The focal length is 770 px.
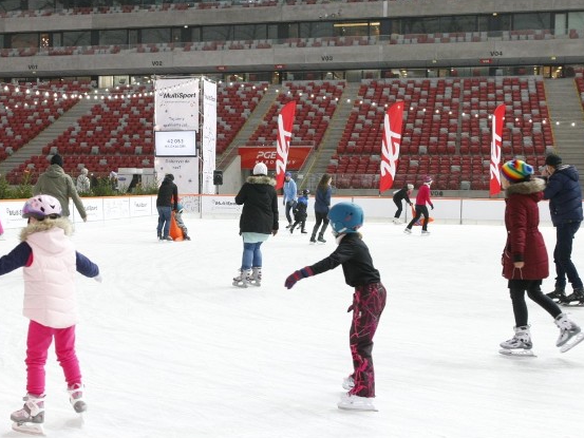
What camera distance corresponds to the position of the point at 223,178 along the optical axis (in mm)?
30057

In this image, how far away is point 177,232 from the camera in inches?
626

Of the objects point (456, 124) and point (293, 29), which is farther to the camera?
point (293, 29)

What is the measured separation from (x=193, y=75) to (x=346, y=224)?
127 ft

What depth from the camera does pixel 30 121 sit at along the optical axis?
121ft

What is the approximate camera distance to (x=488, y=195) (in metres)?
26.2

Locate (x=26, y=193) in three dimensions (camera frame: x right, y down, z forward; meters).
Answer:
(-6.70, -0.64, 18.93)

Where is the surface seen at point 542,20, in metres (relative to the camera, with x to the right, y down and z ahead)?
(12.44, -9.90, 39.35)

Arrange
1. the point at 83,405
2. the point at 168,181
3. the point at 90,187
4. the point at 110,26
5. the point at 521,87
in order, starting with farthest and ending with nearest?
the point at 110,26 → the point at 521,87 → the point at 90,187 → the point at 168,181 → the point at 83,405

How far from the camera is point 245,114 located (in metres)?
35.7

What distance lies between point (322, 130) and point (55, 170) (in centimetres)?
2293

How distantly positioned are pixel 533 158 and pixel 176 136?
13537 millimetres

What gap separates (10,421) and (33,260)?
880 millimetres

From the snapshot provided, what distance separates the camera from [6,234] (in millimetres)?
16781

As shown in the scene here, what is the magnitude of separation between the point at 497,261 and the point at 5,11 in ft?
129

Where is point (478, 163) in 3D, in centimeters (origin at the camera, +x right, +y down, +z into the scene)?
(659, -198, 2768)

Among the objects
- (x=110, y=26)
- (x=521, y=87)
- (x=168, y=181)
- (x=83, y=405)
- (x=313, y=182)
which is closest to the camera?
(x=83, y=405)

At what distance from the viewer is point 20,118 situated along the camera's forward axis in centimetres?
3697

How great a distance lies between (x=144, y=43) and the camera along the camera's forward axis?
4329 centimetres

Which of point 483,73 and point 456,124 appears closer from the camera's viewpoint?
point 456,124

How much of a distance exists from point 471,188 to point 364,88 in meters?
12.3

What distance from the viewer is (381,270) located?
11168mm

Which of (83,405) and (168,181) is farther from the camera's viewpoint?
(168,181)
